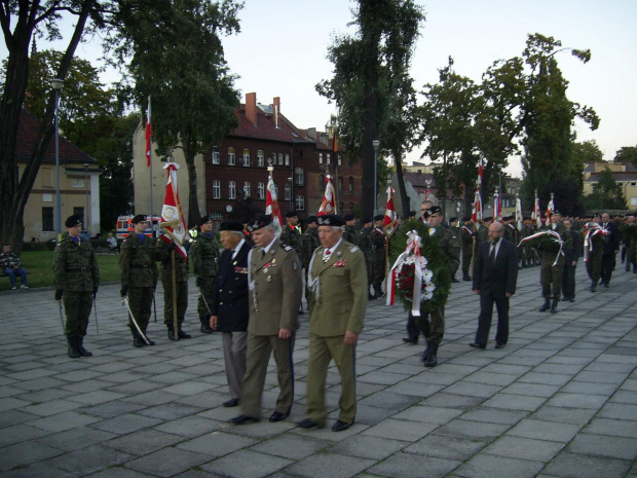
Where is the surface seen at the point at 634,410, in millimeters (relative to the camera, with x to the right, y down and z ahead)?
(3085, 1675, 6129)

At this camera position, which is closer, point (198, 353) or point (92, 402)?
point (92, 402)

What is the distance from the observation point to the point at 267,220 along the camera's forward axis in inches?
240

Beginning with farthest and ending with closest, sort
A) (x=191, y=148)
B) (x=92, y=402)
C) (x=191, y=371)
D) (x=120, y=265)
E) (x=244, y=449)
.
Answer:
(x=191, y=148) > (x=120, y=265) > (x=191, y=371) > (x=92, y=402) > (x=244, y=449)

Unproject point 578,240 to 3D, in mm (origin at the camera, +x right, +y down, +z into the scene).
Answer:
(5858, 23, 14117)

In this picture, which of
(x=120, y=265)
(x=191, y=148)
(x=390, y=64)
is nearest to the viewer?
(x=120, y=265)

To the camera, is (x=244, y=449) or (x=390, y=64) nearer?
(x=244, y=449)

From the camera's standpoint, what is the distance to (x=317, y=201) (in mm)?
70812

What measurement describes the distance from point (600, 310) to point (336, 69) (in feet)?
58.8

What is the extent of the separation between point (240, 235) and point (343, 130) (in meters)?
30.4

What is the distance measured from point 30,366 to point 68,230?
2015mm

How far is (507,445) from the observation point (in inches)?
206

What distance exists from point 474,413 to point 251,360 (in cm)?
224

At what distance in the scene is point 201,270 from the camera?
11.1 meters

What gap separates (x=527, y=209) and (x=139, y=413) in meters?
60.7

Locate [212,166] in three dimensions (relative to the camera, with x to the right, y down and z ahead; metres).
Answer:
(-10.31, -7.07, 60.88)

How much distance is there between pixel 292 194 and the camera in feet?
224

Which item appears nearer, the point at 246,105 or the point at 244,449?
the point at 244,449

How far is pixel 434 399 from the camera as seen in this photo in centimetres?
668

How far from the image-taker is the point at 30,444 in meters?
5.45

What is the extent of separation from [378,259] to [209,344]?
7127 millimetres

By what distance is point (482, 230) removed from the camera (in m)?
20.6

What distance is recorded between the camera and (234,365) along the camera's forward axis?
21.0 ft
